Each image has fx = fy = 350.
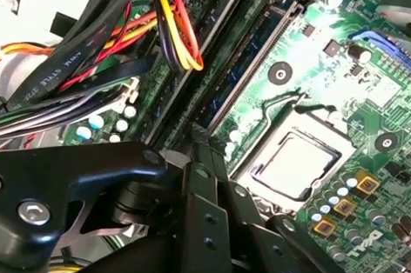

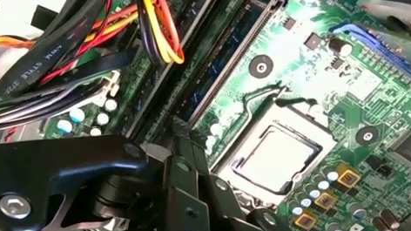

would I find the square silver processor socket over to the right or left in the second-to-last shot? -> right
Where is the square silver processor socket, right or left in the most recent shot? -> right
